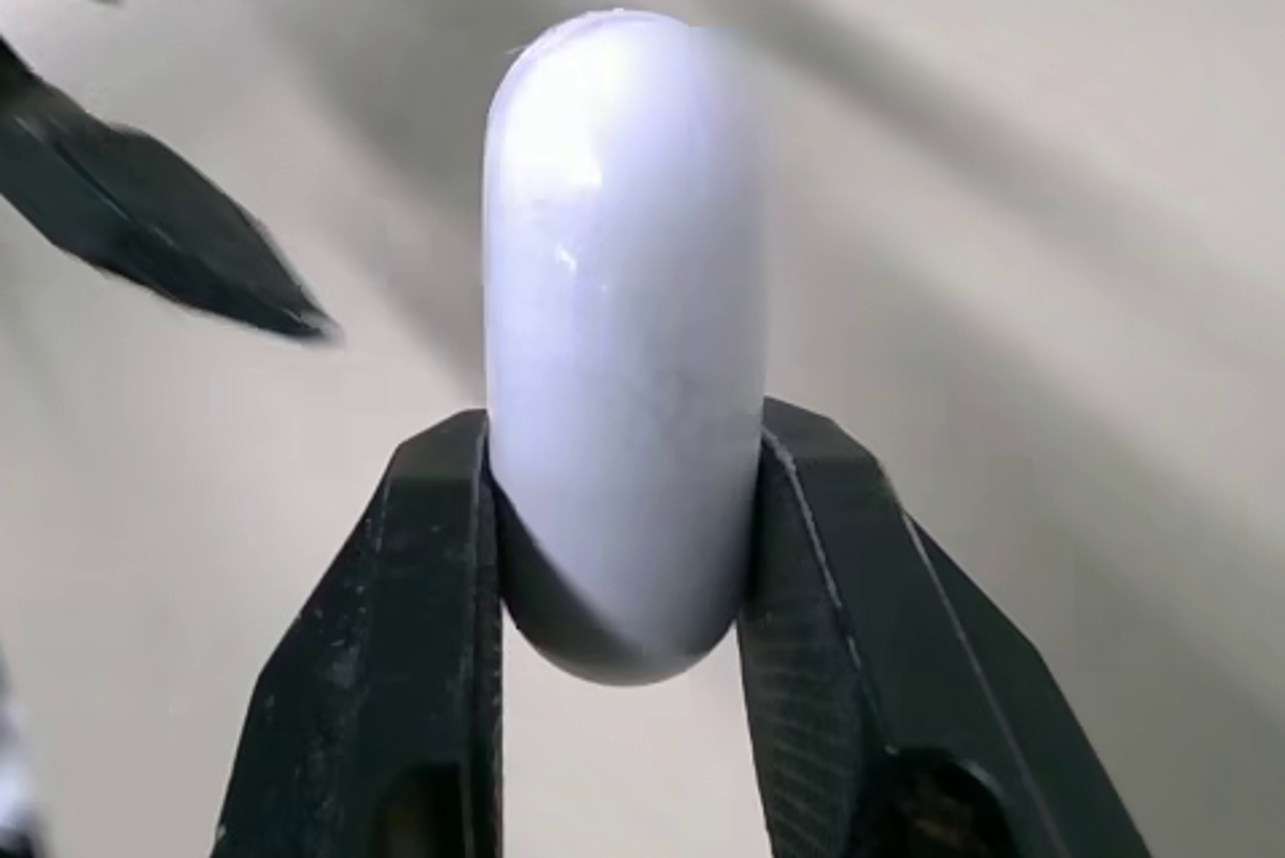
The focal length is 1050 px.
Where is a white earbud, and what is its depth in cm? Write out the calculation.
Position in the image: (627, 356)
Opposite edges: (487, 346), (762, 346)
Size in pixels = 762 − 487 = 275 px
Real size ≈ 2.0 cm
Distance from the camera = focal length × real size ÷ size in pixels = 1050 × 2.0 ÷ 275 = 7.6 cm
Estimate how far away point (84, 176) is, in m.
0.134
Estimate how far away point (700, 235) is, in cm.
7.2
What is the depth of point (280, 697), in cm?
6.4
